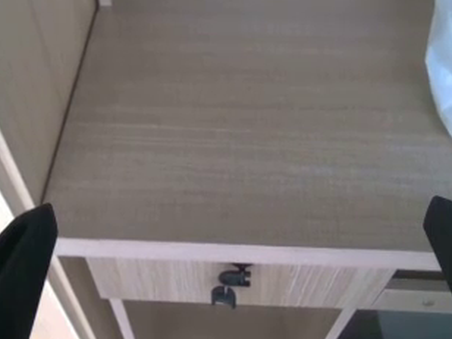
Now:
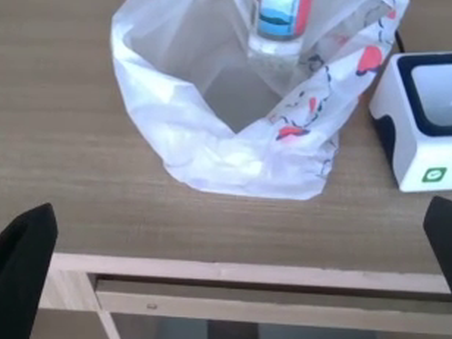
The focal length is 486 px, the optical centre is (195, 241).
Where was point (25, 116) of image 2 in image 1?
[314, 115]
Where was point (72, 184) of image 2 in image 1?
[395, 182]
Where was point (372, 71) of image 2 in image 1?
out of view
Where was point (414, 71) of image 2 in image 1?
out of view
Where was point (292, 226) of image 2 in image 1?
out of view
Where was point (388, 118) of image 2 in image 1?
out of view
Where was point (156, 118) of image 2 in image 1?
out of view
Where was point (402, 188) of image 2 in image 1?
out of view
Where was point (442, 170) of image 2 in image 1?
out of view
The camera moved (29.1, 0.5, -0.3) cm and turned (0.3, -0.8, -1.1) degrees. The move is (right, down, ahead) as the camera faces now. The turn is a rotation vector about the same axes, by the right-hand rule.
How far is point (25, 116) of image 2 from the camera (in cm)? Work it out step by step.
In image 1: (314, 115)
Lens distortion: small
Corrected for the turn = (314, 115) rotated by (-0.3, 0.8, 1.1) degrees = (323, 120)
Disparity in x = 323 - 25 = 298 px
Pixels from centre = 323 - 195 = 128 px
Depth = (focal length * move right - pixels from centre * move ahead) / disparity = (486 * 29.1 - 128 * (-0.3)) / 298 = (14142.6 - (-38.4)) / 298 = 14181 / 298 = 47.6 cm
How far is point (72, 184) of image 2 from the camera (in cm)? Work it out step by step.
In image 1: (395, 182)
Lens distortion: small
Corrected for the turn = (395, 182) rotated by (-0.3, 0.8, 1.1) degrees = (404, 188)
Disparity in x = 404 - 72 = 332 px
Pixels from centre = 404 - 195 = 209 px
Depth = (focal length * move right - pixels from centre * move ahead) / disparity = (486 * 29.1 - 209 * (-0.3)) / 332 = (14142.6 - (-62.7)) / 332 = 14205.3 / 332 = 42.8 cm
